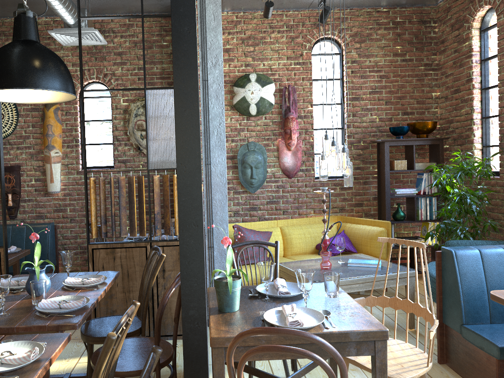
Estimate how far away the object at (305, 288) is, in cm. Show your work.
Opposite edges: (306, 269), (305, 307)
True size ≈ 18.0 cm
Size in pixels = √((306 − 305)² + (307 − 269)²) = 38 px
Focal length ≈ 430 px
Depth = focal length × true size ÷ size in pixels = 430 × 18.0 ÷ 38 = 203.7 cm
